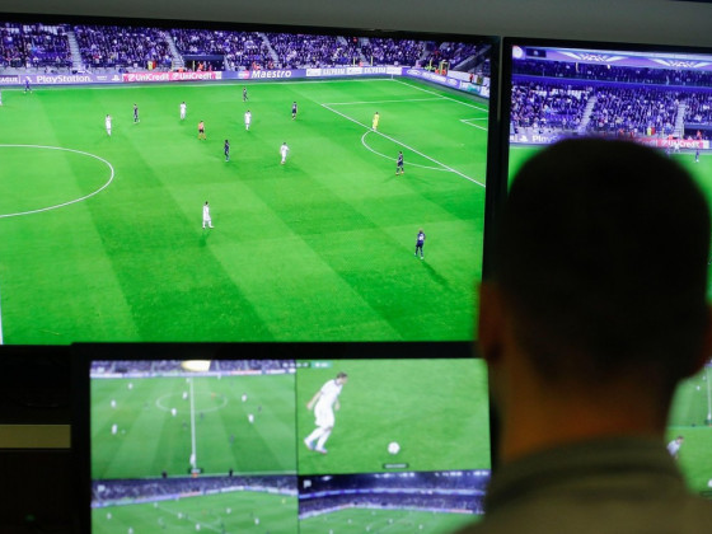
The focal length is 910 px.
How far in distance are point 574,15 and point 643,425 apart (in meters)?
3.48

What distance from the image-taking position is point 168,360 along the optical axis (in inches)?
65.9

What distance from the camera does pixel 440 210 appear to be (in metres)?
3.64

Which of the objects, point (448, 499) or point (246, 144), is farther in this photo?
point (246, 144)

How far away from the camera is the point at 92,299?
3444mm

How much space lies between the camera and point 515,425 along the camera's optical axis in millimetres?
867

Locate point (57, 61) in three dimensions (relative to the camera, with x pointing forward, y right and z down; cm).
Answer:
(335, -111, -76)

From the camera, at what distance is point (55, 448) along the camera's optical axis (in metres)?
2.77

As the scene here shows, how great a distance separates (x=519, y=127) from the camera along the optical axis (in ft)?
11.8

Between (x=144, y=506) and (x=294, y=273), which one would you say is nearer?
(x=144, y=506)

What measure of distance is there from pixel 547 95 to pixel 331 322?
1.23 metres

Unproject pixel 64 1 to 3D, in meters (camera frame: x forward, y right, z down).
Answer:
(3.56, -1.15, -1.05)

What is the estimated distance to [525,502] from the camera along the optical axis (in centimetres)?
76

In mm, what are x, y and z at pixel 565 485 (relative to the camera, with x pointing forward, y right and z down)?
(764, 174, 182)

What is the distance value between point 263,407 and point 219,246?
6.36ft

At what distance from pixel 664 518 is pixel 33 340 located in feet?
9.79

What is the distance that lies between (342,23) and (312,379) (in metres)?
2.44

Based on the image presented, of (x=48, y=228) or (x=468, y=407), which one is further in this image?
(x=48, y=228)

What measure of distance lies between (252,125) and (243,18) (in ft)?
1.41

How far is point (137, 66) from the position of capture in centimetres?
348

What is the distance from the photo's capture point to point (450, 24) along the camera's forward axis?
12.7ft
